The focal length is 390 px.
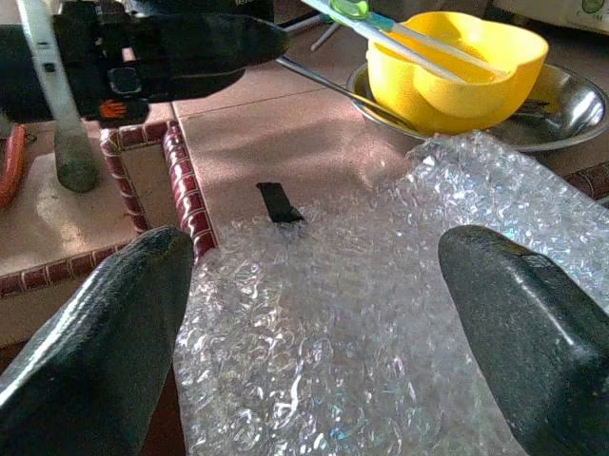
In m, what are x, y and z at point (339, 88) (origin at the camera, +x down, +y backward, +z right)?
(-0.091, -0.263, 0.025)

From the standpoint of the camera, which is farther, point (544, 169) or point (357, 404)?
point (544, 169)

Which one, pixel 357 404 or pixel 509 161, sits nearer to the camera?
pixel 357 404

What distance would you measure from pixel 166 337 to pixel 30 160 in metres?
0.515

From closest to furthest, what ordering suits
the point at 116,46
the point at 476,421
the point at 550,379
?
the point at 550,379, the point at 476,421, the point at 116,46

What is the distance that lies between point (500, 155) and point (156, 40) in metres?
0.177

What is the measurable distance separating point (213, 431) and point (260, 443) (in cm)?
1.6

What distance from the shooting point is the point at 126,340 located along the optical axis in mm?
64

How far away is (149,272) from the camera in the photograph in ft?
0.240

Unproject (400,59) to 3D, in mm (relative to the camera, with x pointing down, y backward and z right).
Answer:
(-109, -258, 66)

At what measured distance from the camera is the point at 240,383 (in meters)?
0.126

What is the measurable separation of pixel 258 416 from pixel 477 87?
192 mm

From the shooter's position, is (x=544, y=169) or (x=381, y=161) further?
(x=381, y=161)

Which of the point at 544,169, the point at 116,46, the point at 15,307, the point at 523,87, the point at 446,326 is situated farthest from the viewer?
the point at 15,307

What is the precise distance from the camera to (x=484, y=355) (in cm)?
8.1

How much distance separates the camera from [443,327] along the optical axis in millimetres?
126

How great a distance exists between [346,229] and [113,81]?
14.0 centimetres

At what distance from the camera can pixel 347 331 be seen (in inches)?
5.20

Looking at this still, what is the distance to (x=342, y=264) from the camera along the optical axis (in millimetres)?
155

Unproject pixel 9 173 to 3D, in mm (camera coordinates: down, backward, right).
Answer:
(-54, -433, -333)

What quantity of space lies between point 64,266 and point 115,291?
13.63 inches

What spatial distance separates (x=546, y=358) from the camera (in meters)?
0.061

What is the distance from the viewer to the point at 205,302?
0.155 meters
